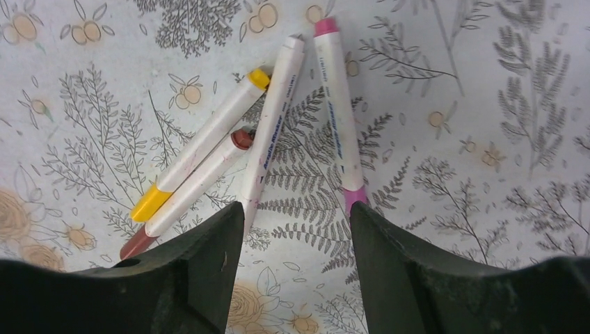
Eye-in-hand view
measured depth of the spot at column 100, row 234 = 20.6 centimeters
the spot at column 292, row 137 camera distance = 17.8 centimeters
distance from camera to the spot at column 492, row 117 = 16.9 centimeters
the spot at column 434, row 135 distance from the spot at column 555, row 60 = 7.1 centimeters
